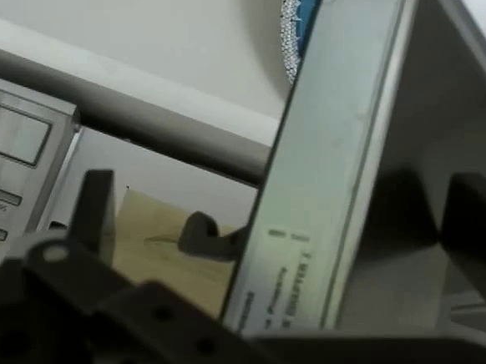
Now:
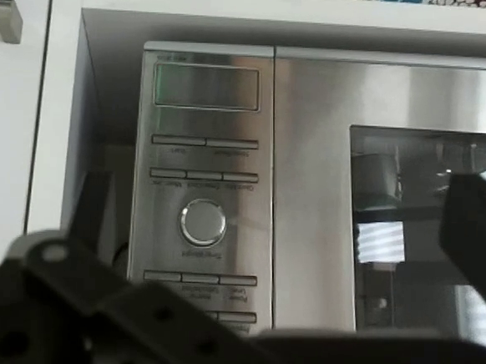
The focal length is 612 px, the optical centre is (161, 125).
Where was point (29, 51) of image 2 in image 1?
out of view
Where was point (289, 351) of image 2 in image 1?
on the gripper
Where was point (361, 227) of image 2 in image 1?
hidden
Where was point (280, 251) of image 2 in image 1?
out of view
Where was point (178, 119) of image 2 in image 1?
out of view
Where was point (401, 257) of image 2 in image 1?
hidden
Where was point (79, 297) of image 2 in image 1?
on the gripper
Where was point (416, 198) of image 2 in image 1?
hidden
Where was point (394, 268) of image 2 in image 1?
out of view
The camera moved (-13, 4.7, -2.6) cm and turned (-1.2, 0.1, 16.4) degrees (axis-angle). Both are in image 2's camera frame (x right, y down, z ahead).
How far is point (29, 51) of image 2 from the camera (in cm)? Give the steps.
Same point in image 1: out of view, so can't triangulate
Depth ≈ 38.8 cm
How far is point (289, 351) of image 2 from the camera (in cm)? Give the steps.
Same point in image 1: it moves with the camera, so can't triangulate
Depth ≈ 9.0 cm
